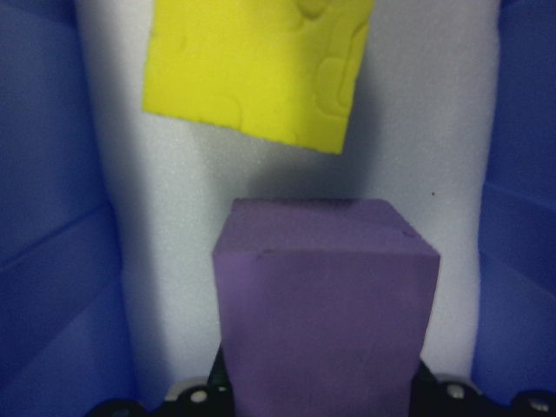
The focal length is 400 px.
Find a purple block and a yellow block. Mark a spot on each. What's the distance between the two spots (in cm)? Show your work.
Purple block: pixel (326, 304), depth ≈ 10.4 cm
Yellow block: pixel (256, 65), depth ≈ 11.6 cm
Difference in the image plane ≈ 6.9 cm
Depth difference = 11.6 - 10.4 = 1.2 cm
Distance = √(difference in the image plane² + depth difference²) = √(6.9² + 1.2²) = 7.0 cm
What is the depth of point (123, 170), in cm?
18.4
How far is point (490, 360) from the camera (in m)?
0.192
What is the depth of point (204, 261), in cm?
19.6
